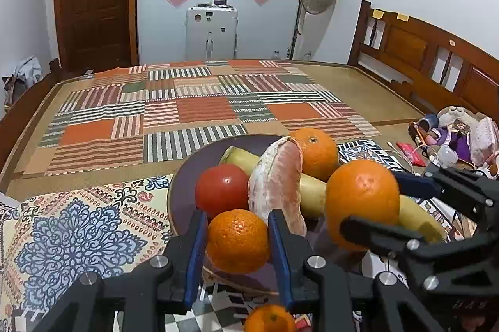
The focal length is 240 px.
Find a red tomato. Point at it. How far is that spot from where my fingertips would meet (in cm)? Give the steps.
Where the fingertips would meet: pixel (238, 218), depth ≈ 13.1 cm
Red tomato: pixel (222, 185), depth ≈ 18.4 cm
Ahead = object depth − fingertip depth = 18.4 − 13.1 = 5.3 cm
Right of the fingertips ≈ -1.3 cm
Down from the fingertips ≈ -1.2 cm
Total distance = √(ahead² + right² + down²) = √(5.3² + (-1.3)² + (-1.2)²) = 5.6 cm
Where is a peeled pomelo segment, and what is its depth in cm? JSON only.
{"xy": [276, 174], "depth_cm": 18.3}
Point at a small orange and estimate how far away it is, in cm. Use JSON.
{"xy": [269, 327], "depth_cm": 11.7}
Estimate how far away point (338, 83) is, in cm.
115.0
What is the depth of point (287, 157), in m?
0.20
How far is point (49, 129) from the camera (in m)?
0.61
